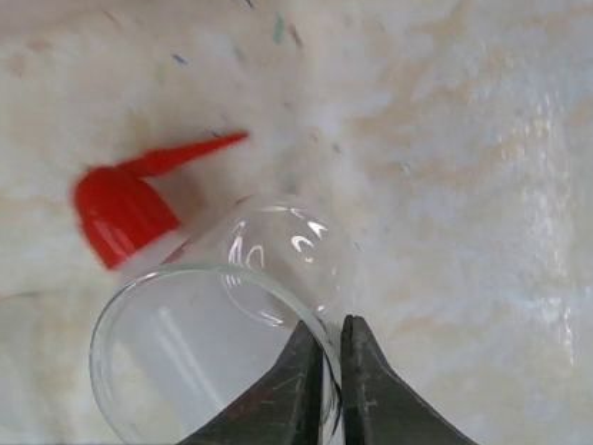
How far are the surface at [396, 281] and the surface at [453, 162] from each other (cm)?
5.7
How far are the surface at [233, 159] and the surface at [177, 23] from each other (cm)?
6.0
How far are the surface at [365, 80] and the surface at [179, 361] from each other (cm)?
13.5
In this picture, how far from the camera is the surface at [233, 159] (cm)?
27.3
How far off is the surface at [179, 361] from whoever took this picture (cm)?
23.6
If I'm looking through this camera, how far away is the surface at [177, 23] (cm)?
26.6
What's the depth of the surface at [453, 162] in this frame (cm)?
25.8
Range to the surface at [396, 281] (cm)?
27.1
